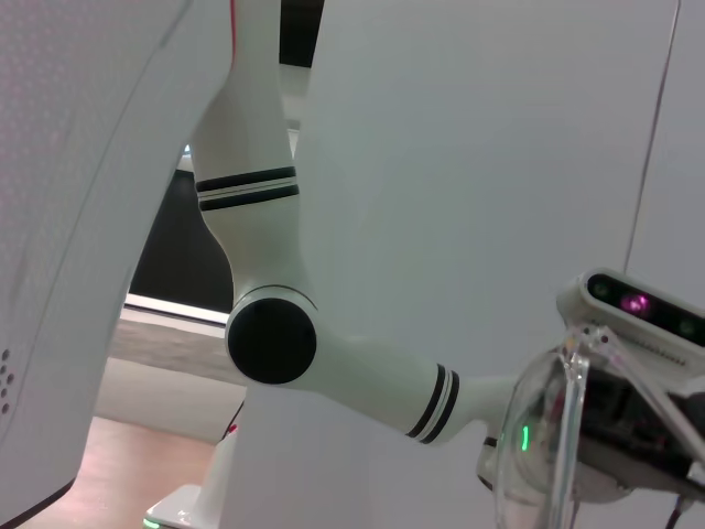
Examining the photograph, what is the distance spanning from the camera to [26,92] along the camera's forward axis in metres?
0.199

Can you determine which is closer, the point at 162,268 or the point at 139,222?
the point at 139,222

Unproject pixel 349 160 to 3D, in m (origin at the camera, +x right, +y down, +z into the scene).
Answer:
(-0.012, -0.121, 0.763)

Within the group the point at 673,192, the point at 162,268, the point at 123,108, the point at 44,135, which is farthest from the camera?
the point at 162,268

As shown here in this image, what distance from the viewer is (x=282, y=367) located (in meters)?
0.461

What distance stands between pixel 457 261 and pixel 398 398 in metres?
0.288

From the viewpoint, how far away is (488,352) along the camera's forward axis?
74.2cm

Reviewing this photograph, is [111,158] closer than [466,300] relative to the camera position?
Yes

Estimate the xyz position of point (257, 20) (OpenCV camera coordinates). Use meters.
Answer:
(-0.062, -0.149, 0.408)

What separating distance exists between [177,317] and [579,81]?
498.3 centimetres

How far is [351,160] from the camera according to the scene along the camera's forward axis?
0.763 m

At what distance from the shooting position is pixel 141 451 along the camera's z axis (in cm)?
365.7

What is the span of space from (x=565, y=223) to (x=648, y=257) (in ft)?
0.313

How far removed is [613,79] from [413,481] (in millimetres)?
500

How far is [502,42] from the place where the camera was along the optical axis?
2.489ft

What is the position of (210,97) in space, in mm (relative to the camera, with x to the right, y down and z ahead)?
(-81, -92, 367)

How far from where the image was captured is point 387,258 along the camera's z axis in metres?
0.755

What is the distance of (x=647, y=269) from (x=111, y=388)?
14.088 feet

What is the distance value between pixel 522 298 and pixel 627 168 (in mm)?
182

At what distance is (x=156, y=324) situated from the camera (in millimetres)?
5430

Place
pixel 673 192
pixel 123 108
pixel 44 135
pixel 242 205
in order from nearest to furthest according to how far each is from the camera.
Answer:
pixel 44 135 < pixel 123 108 < pixel 242 205 < pixel 673 192

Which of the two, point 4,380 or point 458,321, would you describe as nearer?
point 4,380

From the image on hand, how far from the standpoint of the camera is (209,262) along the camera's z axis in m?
5.125
